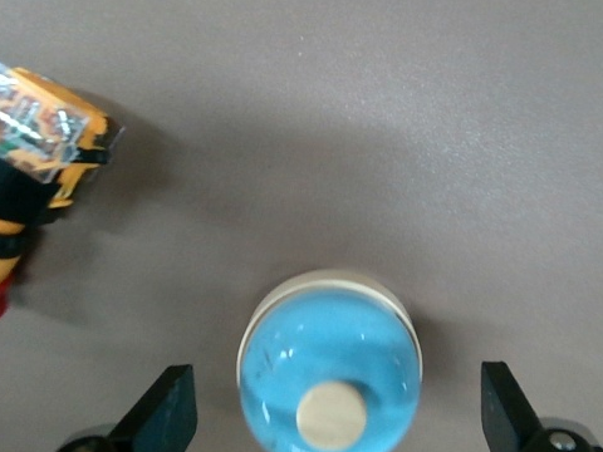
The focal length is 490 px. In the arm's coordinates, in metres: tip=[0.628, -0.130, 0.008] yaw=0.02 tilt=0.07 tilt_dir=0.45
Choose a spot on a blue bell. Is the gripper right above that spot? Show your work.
Blue bell: pixel (328, 384)
Where the gripper would land: (337, 372)
Offset right in the image ≈ -0.003 m
Offset up in the image ≈ 0.008 m (measured parallel to the ground, though from here the point appears below the landing spot)
Image right, in the arm's axes = (cos(yaw), sin(yaw)) = (cos(0.02), sin(0.02)) = (1.000, 0.020)
Image up, in the arm's axes = (-sin(yaw), cos(yaw)) = (-0.020, 1.000)
Move = offset right * image right + offset up * image up = -0.003 * (1.000, 0.020) + 0.008 * (-0.020, 1.000) = (-0.003, 0.008) m
Target = tip + move = (0.628, -0.130) + (-0.003, 0.008) = (0.625, -0.122) m
Distance to move = sqrt((-0.003)^2 + 0.008^2) = 0.009 m
Lined up (within 0.02 m)? 0.009 < 0.02, so yes
